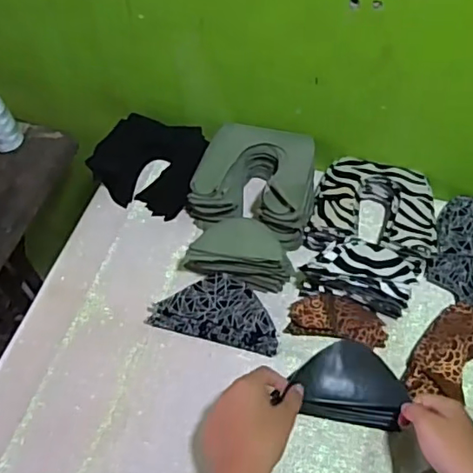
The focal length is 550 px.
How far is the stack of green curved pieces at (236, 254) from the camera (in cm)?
68.0
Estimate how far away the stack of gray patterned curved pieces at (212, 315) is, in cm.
65.9
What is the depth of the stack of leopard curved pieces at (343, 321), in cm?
66.0
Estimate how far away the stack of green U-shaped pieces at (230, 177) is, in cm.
74.1
